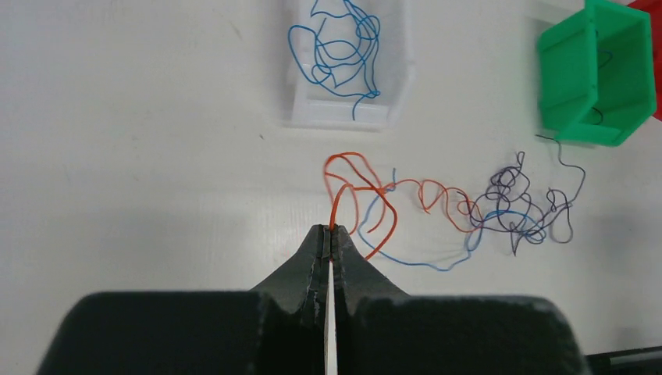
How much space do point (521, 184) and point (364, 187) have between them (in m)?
0.235

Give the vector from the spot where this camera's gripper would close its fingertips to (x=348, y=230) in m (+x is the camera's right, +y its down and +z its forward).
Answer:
(0.016, 0.026, 0.235)

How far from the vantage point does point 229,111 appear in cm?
35.5

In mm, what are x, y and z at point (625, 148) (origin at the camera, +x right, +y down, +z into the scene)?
(466, -68, 537)

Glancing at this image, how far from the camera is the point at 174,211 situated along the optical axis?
331 millimetres

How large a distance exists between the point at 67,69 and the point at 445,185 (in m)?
0.420

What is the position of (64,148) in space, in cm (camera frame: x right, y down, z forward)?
(-24.9, -3.9, 30.7)

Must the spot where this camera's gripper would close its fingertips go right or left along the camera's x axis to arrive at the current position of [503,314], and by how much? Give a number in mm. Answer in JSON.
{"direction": "right", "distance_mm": 18}

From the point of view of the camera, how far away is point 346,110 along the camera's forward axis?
13.89 inches

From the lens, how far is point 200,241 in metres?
0.336

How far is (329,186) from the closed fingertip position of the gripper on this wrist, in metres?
0.234

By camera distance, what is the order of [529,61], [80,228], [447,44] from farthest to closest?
[529,61]
[447,44]
[80,228]

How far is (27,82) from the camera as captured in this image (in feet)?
0.992

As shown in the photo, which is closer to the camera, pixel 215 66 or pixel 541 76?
pixel 215 66

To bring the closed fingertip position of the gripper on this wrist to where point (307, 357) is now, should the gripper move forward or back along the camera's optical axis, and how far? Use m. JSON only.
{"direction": "back", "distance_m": 0.091}

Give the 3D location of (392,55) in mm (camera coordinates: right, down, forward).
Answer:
(61, -146, 365)

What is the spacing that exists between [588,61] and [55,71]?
0.590 meters

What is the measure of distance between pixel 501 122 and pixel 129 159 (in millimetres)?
454

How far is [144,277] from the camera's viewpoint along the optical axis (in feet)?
1.044

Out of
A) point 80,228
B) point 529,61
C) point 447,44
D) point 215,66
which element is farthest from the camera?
point 529,61

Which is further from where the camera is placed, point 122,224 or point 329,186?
point 329,186

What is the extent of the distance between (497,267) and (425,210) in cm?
13.1

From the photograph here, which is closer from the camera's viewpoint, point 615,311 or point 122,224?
point 122,224

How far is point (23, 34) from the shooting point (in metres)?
0.305

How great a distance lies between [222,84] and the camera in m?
0.355

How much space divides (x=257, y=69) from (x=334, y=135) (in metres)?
0.111

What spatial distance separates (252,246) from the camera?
1.154 feet
